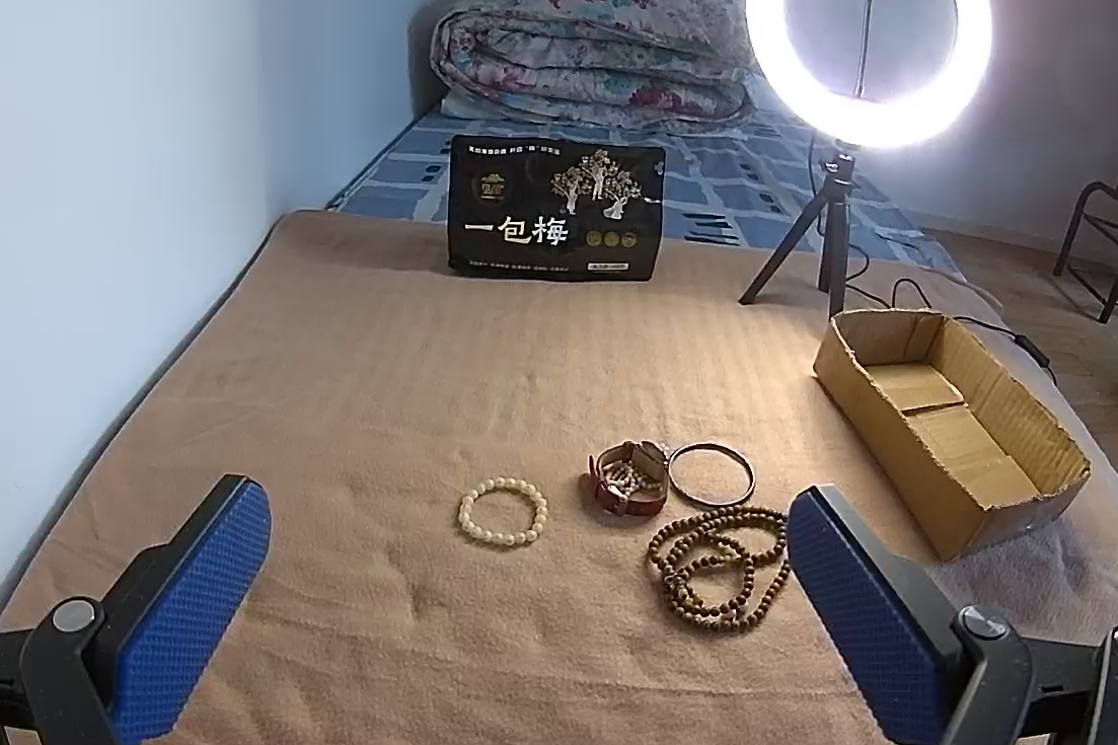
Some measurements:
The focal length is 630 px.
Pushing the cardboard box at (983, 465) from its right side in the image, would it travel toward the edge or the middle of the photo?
the middle
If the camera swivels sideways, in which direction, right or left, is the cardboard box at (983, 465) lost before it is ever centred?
left
